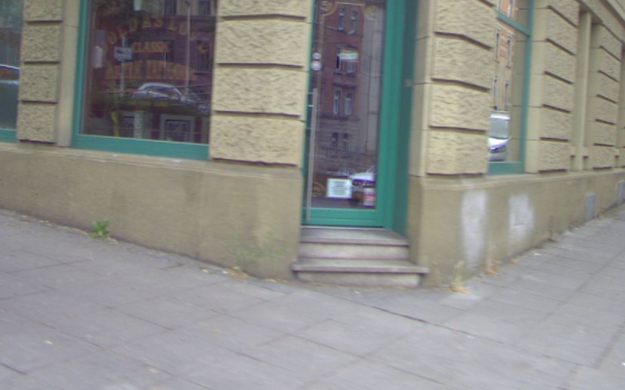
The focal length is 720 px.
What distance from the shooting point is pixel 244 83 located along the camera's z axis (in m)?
5.80

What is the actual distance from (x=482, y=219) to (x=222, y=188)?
7.92 ft

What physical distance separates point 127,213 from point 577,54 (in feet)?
23.1

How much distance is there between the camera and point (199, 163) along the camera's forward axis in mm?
6222

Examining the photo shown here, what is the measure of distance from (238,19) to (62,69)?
84.3 inches

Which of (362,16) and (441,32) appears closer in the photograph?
(441,32)

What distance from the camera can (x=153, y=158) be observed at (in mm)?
6419

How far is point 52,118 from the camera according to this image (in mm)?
7008

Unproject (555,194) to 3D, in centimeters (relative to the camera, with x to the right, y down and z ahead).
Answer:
(303, -1, 902)

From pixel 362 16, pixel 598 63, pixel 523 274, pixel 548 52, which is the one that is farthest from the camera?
pixel 598 63

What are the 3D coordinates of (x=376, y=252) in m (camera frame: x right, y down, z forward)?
(0.55, 0.46, 6.18)

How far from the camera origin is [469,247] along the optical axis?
250 inches

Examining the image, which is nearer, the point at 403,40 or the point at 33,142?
the point at 403,40

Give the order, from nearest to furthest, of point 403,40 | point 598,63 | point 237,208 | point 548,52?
point 237,208
point 403,40
point 548,52
point 598,63

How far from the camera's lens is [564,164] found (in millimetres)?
9563

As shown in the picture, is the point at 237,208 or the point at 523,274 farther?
the point at 523,274

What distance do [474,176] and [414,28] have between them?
1397 mm

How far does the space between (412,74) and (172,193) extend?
236 centimetres

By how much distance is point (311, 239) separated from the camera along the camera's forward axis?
602 centimetres

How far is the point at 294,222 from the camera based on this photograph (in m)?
5.76

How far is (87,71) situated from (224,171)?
222cm

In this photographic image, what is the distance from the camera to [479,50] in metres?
6.33

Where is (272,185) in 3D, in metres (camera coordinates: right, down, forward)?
(-0.31, -0.07, 5.66)
